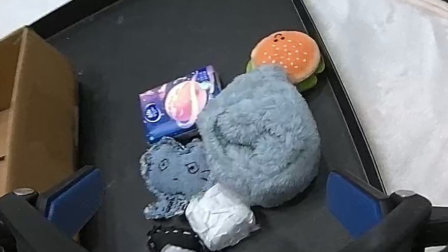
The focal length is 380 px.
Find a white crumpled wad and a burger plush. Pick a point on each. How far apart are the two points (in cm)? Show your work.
White crumpled wad: at (219, 220), depth ≈ 24.2 cm
Burger plush: at (287, 56), depth ≈ 28.5 cm
Offset in the image plane ≈ 12.3 cm
Depth offset = 28.5 − 24.2 = 4.3 cm
Straight-line distance = √(offset in the image plane² + depth offset²) = √(12.3² + 4.3²) = 13.0 cm
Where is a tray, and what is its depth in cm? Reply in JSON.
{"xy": [178, 14], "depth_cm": 39.0}
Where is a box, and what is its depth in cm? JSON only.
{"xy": [0, 110], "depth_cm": 39.4}
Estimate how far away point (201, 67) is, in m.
0.345
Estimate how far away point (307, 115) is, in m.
0.229
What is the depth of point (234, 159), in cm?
23.8
